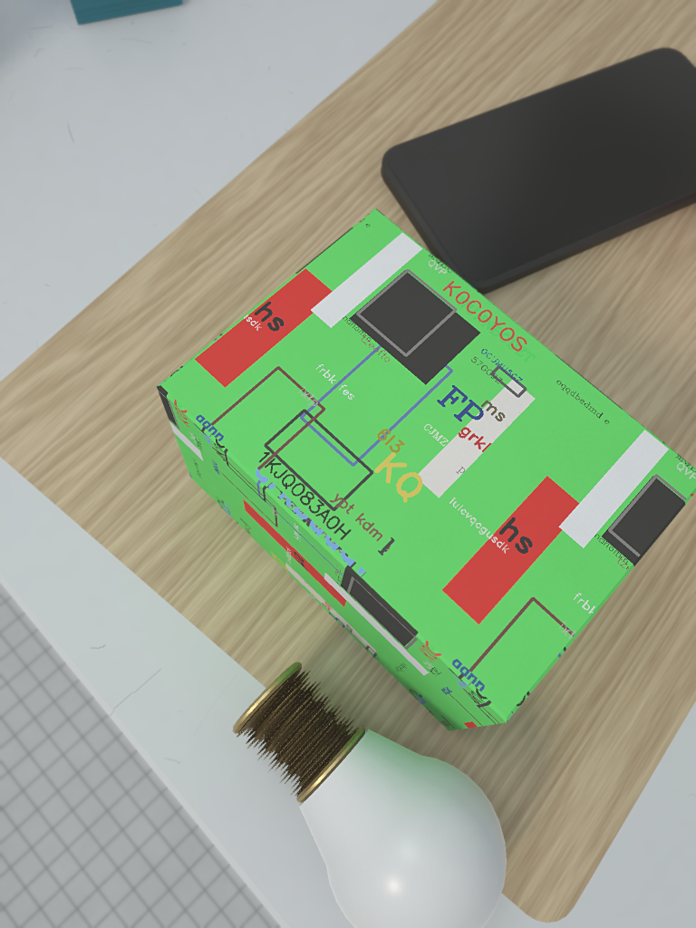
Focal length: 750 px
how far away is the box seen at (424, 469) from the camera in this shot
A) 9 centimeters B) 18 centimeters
B
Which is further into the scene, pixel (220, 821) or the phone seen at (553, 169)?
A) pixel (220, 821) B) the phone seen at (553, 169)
B
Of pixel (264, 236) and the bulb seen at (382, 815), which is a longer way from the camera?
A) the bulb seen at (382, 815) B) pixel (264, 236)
B
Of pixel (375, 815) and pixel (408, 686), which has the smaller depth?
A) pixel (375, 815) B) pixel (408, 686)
A
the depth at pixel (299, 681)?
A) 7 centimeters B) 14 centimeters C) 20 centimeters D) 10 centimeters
C
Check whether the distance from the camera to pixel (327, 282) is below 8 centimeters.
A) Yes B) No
B
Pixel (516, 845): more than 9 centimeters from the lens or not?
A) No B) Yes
B
